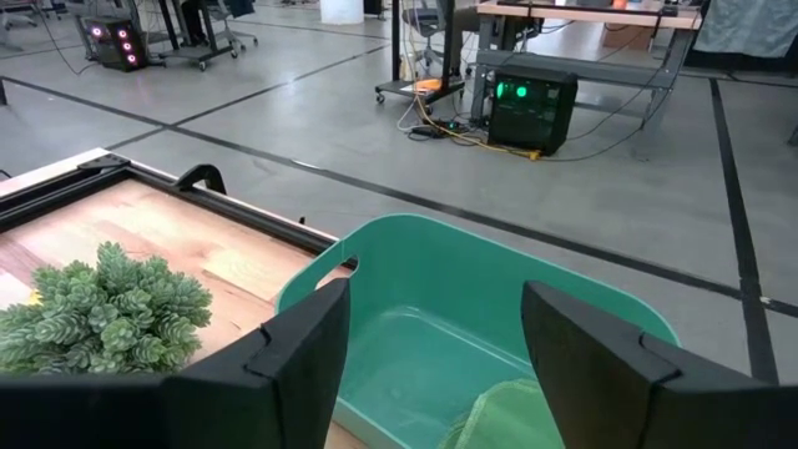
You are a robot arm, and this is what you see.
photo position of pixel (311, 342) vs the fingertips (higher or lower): lower
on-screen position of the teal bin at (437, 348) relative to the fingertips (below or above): below
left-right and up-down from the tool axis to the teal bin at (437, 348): right: 0.028 metres / down: 0.212 metres
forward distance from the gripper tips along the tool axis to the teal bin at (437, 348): 0.255 metres
